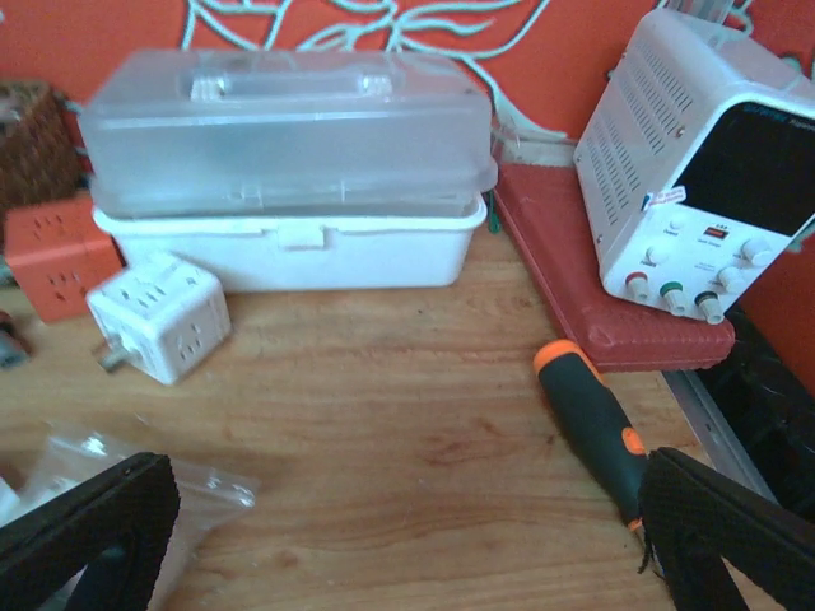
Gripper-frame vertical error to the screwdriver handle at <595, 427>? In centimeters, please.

12.3 centimeters down

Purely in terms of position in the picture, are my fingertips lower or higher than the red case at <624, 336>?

lower

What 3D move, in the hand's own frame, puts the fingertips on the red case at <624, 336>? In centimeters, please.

14.3 centimeters right, 9.6 centimeters down and 21.6 centimeters forward

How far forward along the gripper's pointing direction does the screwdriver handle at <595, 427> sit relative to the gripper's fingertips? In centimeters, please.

15.7 centimeters

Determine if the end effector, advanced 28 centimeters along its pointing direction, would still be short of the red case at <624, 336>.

nope

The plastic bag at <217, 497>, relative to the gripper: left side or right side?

left

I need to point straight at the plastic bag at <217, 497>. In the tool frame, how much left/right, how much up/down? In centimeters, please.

9.5 centimeters left and 12.3 centimeters down

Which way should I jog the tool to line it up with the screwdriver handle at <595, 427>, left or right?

right

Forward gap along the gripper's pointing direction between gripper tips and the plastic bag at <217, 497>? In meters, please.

0.101 meters

